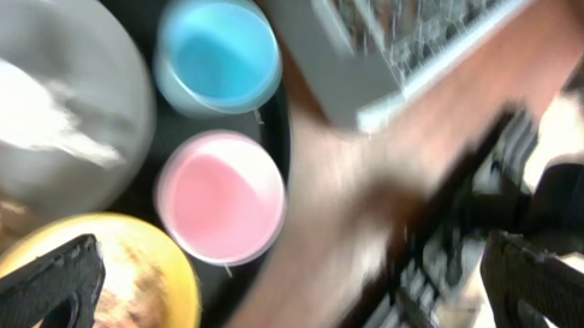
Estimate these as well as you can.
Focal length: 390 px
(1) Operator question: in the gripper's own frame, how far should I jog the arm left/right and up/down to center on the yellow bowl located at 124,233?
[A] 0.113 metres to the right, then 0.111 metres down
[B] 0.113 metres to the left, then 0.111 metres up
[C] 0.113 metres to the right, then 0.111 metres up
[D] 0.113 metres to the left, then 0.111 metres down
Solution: D
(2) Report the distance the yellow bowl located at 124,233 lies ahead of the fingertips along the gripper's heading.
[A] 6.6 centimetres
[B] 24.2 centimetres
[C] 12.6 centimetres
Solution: C
